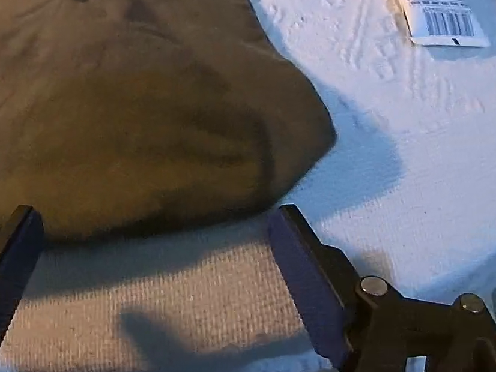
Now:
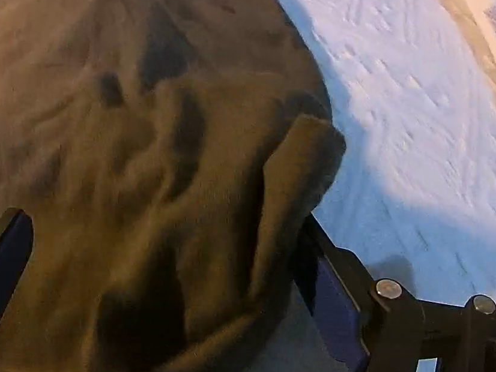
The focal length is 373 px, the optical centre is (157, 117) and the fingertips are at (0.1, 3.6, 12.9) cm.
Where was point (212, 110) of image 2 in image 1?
[155, 5]
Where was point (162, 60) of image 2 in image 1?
out of view
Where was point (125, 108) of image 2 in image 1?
[89, 1]
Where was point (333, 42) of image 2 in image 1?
out of view
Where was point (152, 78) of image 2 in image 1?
out of view
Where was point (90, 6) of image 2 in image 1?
out of view
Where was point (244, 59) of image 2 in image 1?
out of view
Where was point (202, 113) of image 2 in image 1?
[147, 6]
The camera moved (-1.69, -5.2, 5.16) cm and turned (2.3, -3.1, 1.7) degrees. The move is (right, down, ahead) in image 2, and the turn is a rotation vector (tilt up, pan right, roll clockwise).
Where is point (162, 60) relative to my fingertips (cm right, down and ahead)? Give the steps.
Same point in image 1: out of view, so can't triangulate
Depth by eye ≈ 17.1 cm
Right of the camera = (x - centre x) * depth / focal length = (162 - 157) * 17.1 / 373 = 0.2 cm
Down from the camera = (y - centre y) * depth / focal length = (60 - 117) * 17.1 / 373 = -2.6 cm
From the fingertips = (right, down, depth) - fingertips = (0.2, -2.6, 17.1) - (0.1, 3.6, 12.9) = (0.1, -6.2, 4.2) cm
Between the fingers? no
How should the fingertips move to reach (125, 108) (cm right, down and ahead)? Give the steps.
Same point in image 1: (89, 1)
Lens distortion: too large to triangulate
Depth by eye ≈ 15.6 cm
Right of the camera = (x - centre x) * depth / focal length = (125 - 157) * 15.6 / 373 = -1.3 cm
Down from the camera = (y - centre y) * depth / focal length = (108 - 117) * 15.6 / 373 = -0.4 cm
From the fingertips = (right, down, depth) - fingertips = (-1.3, -0.4, 15.6) - (0.1, 3.6, 12.9) = (-1.4, -4.0, 2.7) cm
Between the fingers? no
